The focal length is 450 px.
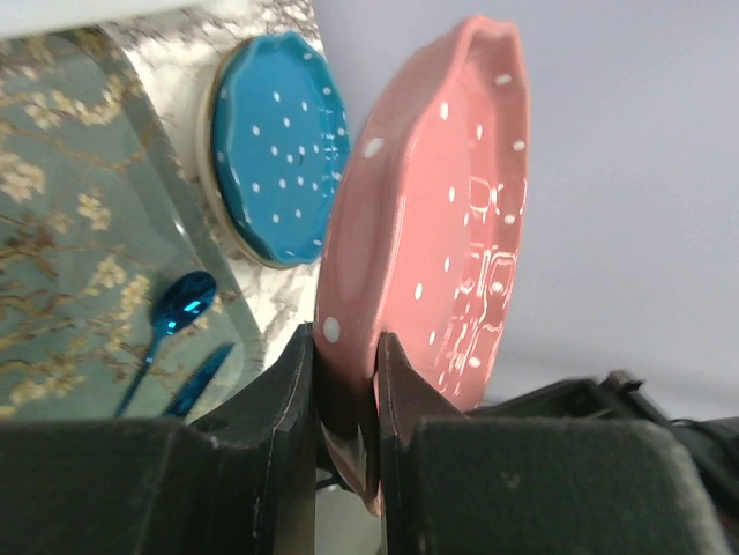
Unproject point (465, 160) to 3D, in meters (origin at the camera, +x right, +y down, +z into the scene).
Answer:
(0.044, -0.058, 0.215)

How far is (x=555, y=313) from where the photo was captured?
2.091 feet

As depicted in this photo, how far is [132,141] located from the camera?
305 millimetres

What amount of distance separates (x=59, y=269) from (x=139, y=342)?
0.241ft

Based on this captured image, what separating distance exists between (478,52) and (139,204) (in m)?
0.249

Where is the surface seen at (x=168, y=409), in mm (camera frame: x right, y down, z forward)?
(-153, 95, 337)

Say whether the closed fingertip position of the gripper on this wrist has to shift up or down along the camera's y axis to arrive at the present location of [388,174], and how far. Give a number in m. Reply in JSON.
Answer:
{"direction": "up", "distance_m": 0.044}

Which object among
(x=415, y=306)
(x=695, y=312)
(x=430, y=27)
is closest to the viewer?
(x=415, y=306)

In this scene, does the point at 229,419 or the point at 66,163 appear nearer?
the point at 229,419

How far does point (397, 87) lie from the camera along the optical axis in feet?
0.429

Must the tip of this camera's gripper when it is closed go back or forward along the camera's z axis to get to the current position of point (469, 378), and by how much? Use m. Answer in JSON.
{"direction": "forward", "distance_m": 0.108}

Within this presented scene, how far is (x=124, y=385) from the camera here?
0.305m

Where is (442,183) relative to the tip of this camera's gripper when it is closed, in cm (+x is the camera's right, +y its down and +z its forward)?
(3.6, -6.1, 4.3)

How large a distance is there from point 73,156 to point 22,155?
2.7 centimetres

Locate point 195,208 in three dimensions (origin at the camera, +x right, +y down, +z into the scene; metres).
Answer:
(-0.134, -0.056, 0.340)

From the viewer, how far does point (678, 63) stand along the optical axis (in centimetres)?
42.9

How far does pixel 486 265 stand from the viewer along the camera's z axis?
0.264m

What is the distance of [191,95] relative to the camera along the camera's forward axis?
35.1 centimetres

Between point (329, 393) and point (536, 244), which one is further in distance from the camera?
point (536, 244)

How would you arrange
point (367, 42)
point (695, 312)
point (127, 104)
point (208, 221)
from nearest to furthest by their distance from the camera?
point (127, 104), point (208, 221), point (367, 42), point (695, 312)

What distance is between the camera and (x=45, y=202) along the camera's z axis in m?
0.257

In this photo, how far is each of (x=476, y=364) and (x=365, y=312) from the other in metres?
0.174

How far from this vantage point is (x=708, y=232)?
503 mm

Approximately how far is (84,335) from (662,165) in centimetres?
55.6

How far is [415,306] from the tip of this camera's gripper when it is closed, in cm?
4.6

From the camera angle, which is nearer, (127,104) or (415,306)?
(415,306)

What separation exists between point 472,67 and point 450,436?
17.9cm
